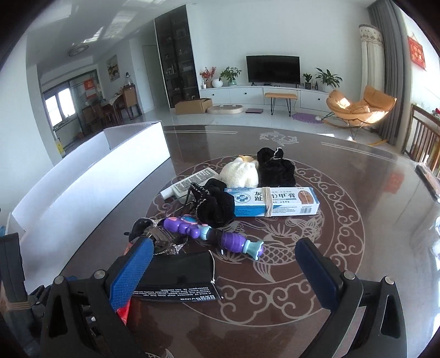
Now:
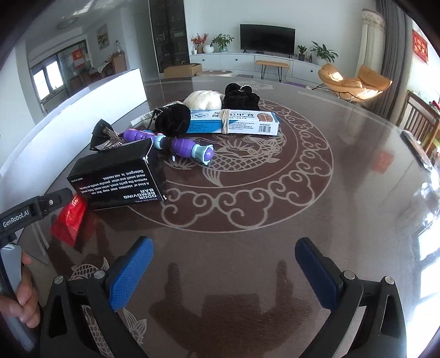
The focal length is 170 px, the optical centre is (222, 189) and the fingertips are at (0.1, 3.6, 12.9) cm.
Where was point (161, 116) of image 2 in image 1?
[206, 208]
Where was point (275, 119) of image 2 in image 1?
[316, 199]
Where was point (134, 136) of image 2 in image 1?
[177, 226]
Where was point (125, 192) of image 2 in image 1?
[183, 297]
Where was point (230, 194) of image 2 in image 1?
[282, 288]
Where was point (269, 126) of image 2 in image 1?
[310, 207]
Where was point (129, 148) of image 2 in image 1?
[188, 264]
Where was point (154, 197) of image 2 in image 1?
[213, 299]
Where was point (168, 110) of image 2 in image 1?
[214, 201]
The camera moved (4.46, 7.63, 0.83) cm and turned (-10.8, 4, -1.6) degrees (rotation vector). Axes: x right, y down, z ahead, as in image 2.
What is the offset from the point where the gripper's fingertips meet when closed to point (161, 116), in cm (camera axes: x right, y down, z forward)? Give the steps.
Match in image 1: (206, 208)
Lens distortion: too large to triangulate
Estimated depth ~ 19.5 cm
Right of the camera ~ -8.0 cm
Down from the camera ~ -9.4 cm
From the fingertips = (right, down, depth) - fingertips = (-8.0, -9.4, 19.5) - (0.1, 3.6, 12.9) = (-8.1, -13.0, 6.6) cm
Is that point where the fingertips would close? no
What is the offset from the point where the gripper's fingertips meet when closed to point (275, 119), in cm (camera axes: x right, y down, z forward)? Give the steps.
Match in image 1: (316, 199)
Lens distortion: too large to triangulate
Estimated depth ~ 22.3 cm
Right of the camera ~ 7.7 cm
Down from the camera ~ -10.1 cm
From the fingertips = (right, down, depth) - fingertips = (7.7, -10.1, 22.3) - (0.1, 3.6, 12.9) = (7.6, -13.7, 9.4) cm
Is that point where the fingertips would close? no
